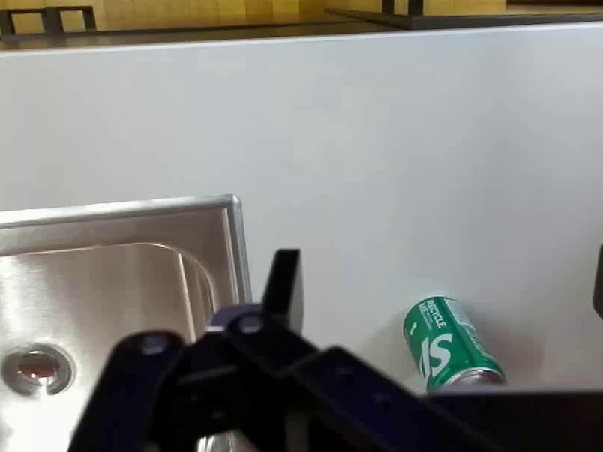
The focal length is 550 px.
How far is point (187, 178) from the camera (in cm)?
41.3
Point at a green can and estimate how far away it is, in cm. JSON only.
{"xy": [450, 339], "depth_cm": 41.8}
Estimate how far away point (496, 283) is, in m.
0.478
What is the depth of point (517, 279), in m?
0.480
